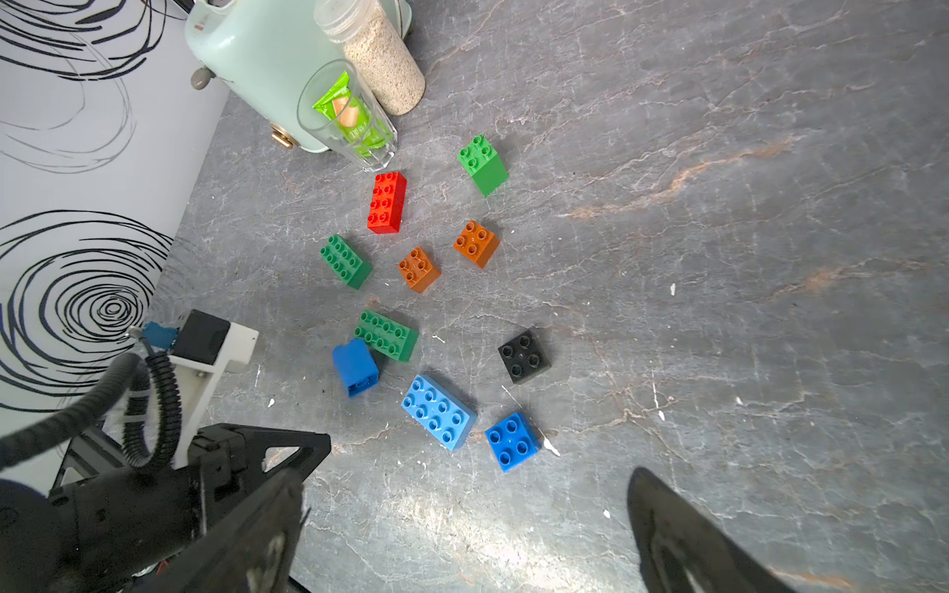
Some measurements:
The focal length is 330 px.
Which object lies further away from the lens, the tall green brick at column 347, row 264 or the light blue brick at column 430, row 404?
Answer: the tall green brick
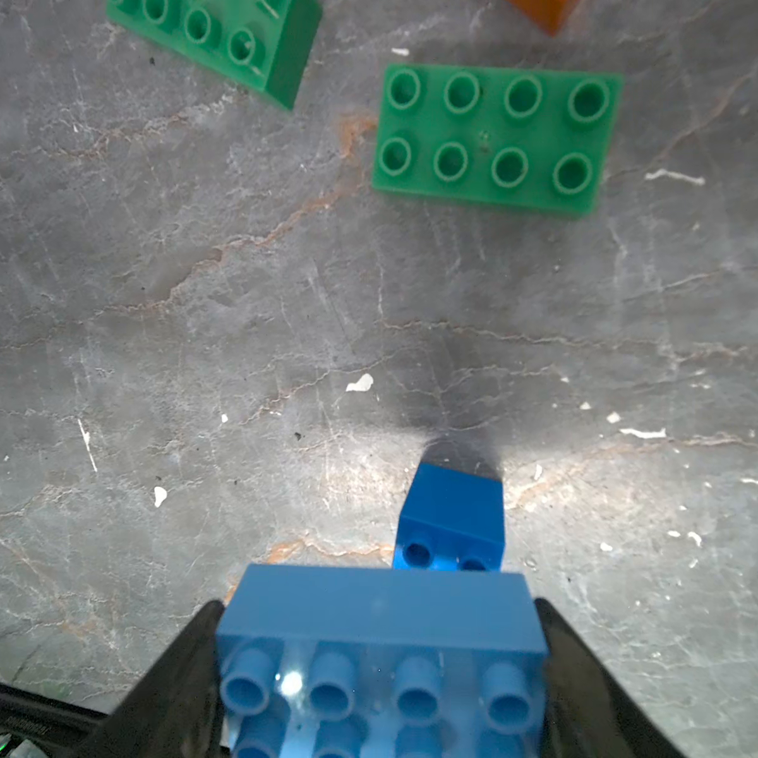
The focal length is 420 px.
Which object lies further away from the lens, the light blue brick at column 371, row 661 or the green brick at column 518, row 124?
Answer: the green brick
